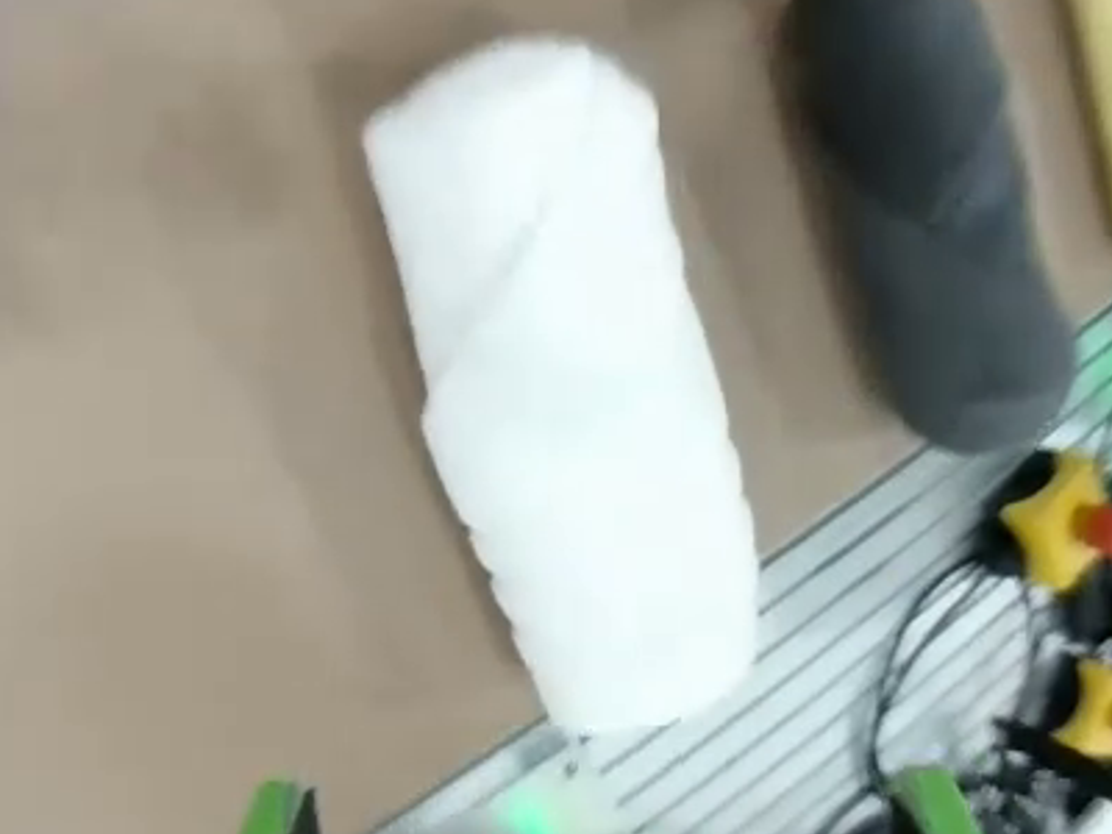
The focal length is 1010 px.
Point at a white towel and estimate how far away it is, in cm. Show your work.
Position in the image: (576, 418)
Opposite edges: (424, 419), (708, 353)
Span in the image = sqrt((708 - 424)**2 + (419 - 353)**2) = 292 px
Actual span ~ 8.5 cm
Distance from the camera = focal length * actual span / span in the image = 1010 * 8.5 / 292 = 29.4 cm
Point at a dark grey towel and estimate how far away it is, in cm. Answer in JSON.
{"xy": [890, 45], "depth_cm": 30.3}
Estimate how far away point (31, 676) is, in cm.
28.5
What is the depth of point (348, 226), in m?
0.299
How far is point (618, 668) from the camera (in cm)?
31.1
